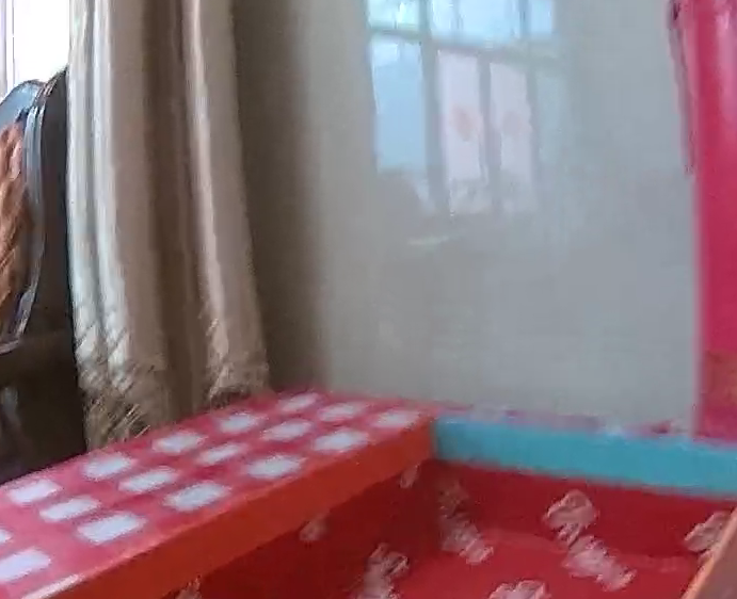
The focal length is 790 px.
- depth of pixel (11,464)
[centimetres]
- Pixel (11,464) sits about 84.6 centimetres away.
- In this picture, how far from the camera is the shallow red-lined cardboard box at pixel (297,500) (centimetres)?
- Estimated at 31.2 centimetres.
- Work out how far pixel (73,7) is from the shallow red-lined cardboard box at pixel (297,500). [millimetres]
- I get 678 millimetres.
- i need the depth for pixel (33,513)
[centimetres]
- It's about 46.1 centimetres away.
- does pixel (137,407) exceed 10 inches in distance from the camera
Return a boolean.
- True
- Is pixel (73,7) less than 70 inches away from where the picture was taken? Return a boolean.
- True
